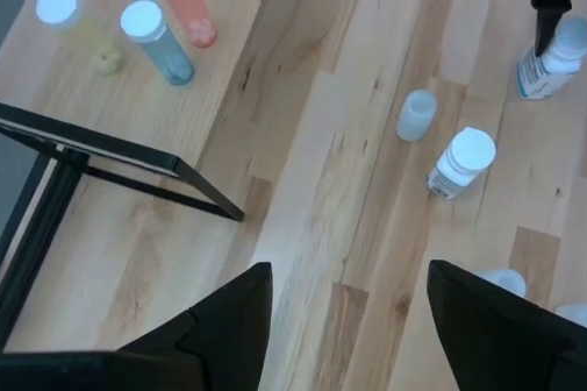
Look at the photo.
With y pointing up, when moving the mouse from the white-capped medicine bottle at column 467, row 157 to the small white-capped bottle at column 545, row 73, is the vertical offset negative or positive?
Positive

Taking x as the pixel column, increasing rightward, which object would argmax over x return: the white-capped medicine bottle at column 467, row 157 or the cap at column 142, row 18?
The white-capped medicine bottle

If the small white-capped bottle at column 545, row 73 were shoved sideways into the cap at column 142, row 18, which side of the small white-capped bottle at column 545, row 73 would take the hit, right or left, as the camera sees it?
Left

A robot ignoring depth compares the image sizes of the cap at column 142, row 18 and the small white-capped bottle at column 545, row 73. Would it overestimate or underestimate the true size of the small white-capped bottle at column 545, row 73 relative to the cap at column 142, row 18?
Underestimate

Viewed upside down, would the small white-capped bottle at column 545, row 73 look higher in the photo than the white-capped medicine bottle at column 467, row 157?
No

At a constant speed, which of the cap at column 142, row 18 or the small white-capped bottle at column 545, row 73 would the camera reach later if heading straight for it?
The small white-capped bottle

